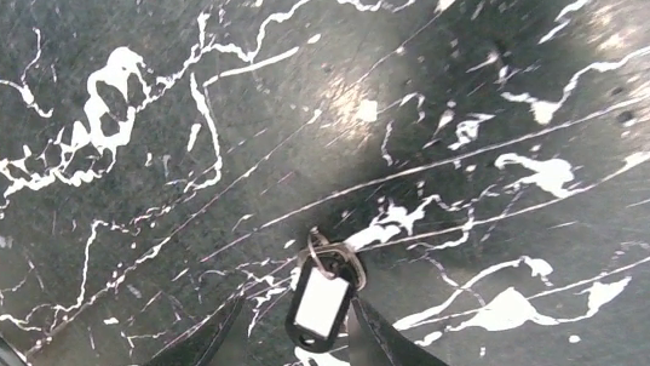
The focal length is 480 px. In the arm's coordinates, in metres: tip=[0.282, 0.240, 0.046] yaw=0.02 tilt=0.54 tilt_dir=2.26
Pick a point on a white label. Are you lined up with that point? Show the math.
White label: at (323, 293)
Where the gripper would land: (325, 269)
Gap right in the image: about 0.000 m
Gap up in the image: about -0.011 m
Image right, in the arm's axes = (cos(yaw), sin(yaw)) = (cos(0.02), sin(0.02)) = (1.000, 0.020)
Image up, in the arm's axes = (-sin(yaw), cos(yaw)) = (-0.020, 1.000)
Move = gap right * image right + gap up * image up = 0.000 * (1.000, 0.020) + (-0.011) * (-0.020, 1.000) = (0.000, -0.011) m
Target = tip + move = (0.282, 0.240) + (0.000, -0.011) = (0.282, 0.229) m
Length of the move = sqrt(0.000^2 + (-0.011)^2) = 0.011 m
Lined up (within 0.02 m)? 0.011 < 0.02, so yes
